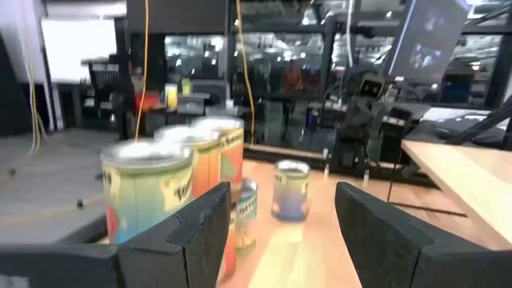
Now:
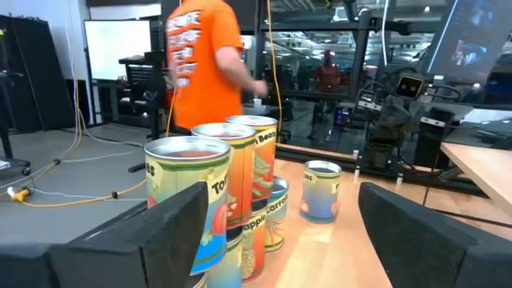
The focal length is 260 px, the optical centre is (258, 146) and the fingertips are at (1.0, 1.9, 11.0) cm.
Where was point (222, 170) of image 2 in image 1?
[184, 175]
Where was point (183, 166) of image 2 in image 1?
[142, 173]
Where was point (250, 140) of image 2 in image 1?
[214, 144]
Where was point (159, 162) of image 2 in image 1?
[117, 170]
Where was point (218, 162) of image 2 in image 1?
[179, 168]
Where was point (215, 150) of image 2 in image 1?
[177, 156]
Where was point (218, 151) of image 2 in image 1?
[180, 156]
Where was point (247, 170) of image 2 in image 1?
[213, 174]
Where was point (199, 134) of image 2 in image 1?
[161, 140]
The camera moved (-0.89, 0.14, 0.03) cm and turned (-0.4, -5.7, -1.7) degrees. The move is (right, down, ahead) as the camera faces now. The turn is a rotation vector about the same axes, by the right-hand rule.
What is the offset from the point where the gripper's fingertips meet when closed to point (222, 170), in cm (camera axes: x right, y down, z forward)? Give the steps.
Match in image 1: (184, 175)
Lens distortion: small
Without the rotation = (184, 175) rotated by (0.4, 5.7, 1.7) degrees = (211, 171)
Parallax in x = 211 - 222 = -11 px
Pixels from centre = 211 - 258 = -47 px
Depth = (focal length * move right - pixels from centre * move ahead) / parallax = (260 * (-0.89) - (-47) * 0.03) / (-11) = (-231.4 - (-1.41)) / (-11) = -229.99 / (-11) = 20.9 cm
Right of the camera = (x - centre x) * depth / focal length = (222 - 258) * 20.9 / 260 = -2.9 cm
Down from the camera = (y - centre y) * depth / focal length = (170 - 146) * 20.9 / 260 = 1.9 cm
From the fingertips = (right, down, depth) - fingertips = (-2.9, 1.9, 20.9) - (1.0, 1.9, 11.0) = (-3.9, 0.0, 9.9) cm
Would closing now pinch that exact spot? no
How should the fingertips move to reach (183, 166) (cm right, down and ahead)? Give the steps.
Match in image 1: (142, 173)
Lens distortion: small
Without the rotation = (142, 173) rotated by (0.4, 5.7, 1.7) degrees = (171, 167)
Parallax in x = 171 - 183 = -12 px
Pixels from centre = 171 - 258 = -87 px
Depth = (focal length * move right - pixels from centre * move ahead) / parallax = (260 * (-0.89) - (-87) * 0.03) / (-12) = (-231.4 - (-2.61)) / (-12) = -228.79 / (-12) = 19.1 cm
Right of the camera = (x - centre x) * depth / focal length = (183 - 258) * 19.1 / 260 = -5.5 cm
Down from the camera = (y - centre y) * depth / focal length = (166 - 146) * 19.1 / 260 = 1.5 cm
From the fingertips = (right, down, depth) - fingertips = (-5.5, 1.5, 19.1) - (1.0, 1.9, 11.0) = (-6.5, -0.4, 8.1) cm
Would closing now pinch that exact spot? no
